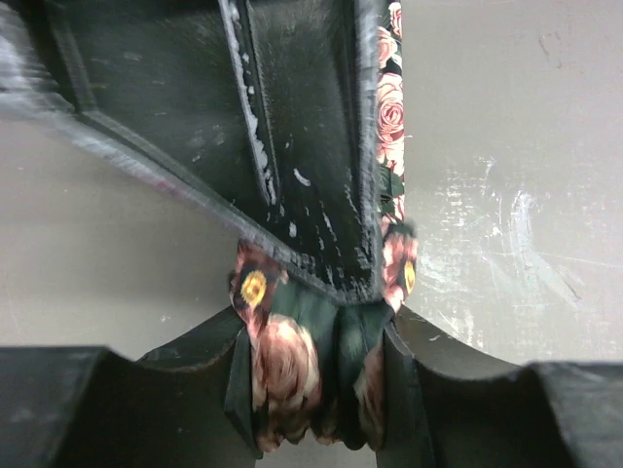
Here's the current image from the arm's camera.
viewer distance to the floral fabric at 316,350	95 mm
